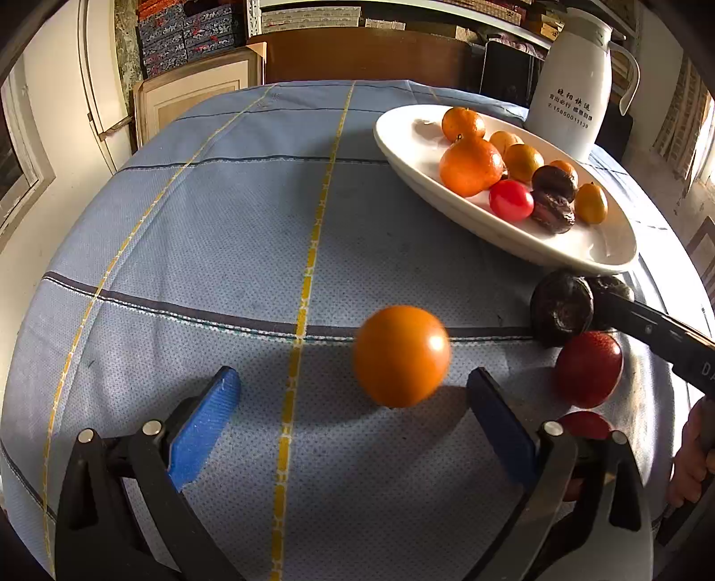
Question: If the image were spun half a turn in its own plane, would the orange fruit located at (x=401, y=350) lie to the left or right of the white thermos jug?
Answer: right

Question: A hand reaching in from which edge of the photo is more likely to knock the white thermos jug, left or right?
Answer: right

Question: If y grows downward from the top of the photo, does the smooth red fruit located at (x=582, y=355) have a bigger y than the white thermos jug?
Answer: yes

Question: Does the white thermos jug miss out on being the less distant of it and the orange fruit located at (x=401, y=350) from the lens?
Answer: yes

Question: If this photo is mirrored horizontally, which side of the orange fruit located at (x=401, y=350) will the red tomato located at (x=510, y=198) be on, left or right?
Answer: left

